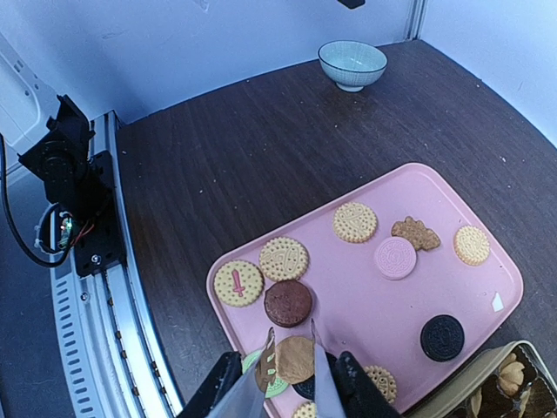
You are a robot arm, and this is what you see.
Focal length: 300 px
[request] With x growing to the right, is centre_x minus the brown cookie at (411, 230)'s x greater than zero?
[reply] no
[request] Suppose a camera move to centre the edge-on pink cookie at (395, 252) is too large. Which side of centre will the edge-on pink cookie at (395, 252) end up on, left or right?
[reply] left
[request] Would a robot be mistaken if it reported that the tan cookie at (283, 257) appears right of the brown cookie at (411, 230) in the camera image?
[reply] yes
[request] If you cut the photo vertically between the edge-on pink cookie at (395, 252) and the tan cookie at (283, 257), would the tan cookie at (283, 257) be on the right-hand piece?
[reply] no
